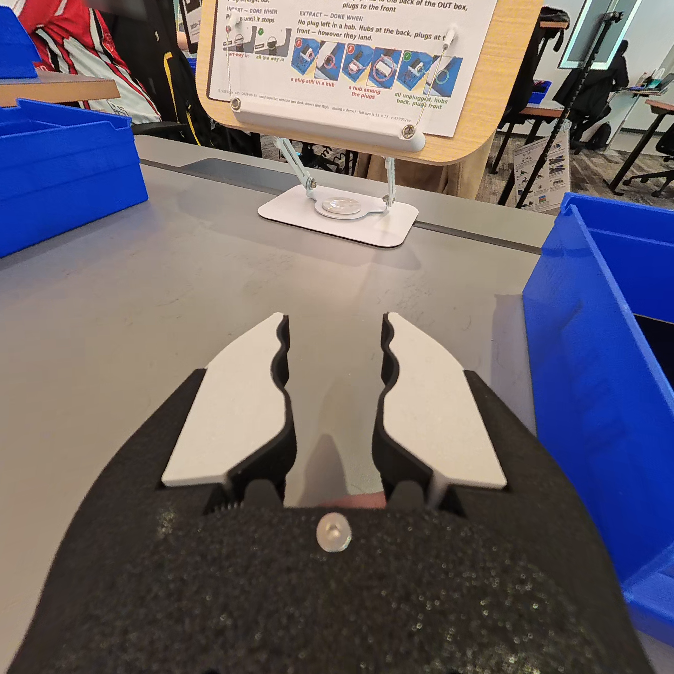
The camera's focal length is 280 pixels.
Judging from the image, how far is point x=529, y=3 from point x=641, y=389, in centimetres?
about 33.2 centimetres
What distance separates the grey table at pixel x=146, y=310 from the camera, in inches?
about 10.4 inches
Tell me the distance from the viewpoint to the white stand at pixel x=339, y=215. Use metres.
about 0.428 metres
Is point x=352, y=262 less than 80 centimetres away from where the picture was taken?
yes
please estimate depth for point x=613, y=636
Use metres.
about 0.042 metres
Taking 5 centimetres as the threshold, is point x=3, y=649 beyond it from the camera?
yes
